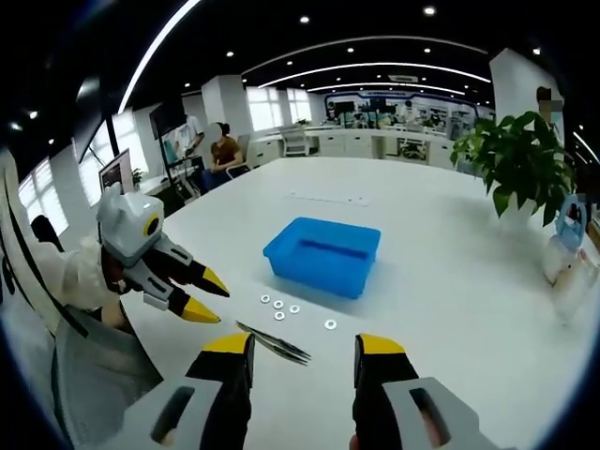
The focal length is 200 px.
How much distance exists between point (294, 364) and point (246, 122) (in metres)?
4.833

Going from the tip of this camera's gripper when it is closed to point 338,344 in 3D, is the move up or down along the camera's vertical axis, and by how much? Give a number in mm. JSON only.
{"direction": "down", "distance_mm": 72}

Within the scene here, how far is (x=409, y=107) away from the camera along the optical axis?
11.126ft

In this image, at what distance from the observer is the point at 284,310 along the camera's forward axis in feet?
0.911

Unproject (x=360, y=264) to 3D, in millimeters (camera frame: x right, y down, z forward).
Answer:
(100, 47, 330)

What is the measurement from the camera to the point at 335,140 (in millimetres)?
2463

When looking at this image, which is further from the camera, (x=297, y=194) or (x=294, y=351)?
(x=297, y=194)

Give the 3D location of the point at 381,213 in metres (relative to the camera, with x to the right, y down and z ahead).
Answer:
(0.199, -0.063, 0.474)

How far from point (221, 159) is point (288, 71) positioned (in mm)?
3643

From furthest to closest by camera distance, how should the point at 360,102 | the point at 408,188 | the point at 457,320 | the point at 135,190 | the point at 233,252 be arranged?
the point at 360,102
the point at 135,190
the point at 408,188
the point at 233,252
the point at 457,320

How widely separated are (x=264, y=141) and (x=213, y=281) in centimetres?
338.9

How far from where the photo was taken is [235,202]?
66.6cm

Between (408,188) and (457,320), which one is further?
(408,188)

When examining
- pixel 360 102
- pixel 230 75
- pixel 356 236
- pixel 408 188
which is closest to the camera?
pixel 356 236

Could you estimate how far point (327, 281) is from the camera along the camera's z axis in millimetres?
282

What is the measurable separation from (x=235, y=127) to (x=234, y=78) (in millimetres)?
1269

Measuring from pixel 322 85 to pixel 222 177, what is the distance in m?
5.329

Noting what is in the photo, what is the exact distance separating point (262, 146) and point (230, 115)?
4.456 ft

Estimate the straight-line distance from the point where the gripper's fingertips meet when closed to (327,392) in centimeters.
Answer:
12.1

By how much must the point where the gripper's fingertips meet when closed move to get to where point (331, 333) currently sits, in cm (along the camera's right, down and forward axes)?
(3.4, 6.3, 11.1)

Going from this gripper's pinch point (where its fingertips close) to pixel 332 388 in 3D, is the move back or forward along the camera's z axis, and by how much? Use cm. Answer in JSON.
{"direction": "forward", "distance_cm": 4.8}

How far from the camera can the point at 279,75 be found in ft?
12.432

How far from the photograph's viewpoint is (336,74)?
408.5 cm

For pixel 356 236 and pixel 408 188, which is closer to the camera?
pixel 356 236

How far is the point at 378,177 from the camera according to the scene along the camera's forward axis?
692 millimetres

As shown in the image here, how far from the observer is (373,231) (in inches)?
12.68

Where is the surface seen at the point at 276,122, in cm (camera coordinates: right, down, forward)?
(-77.6, -337.5, 505.0)
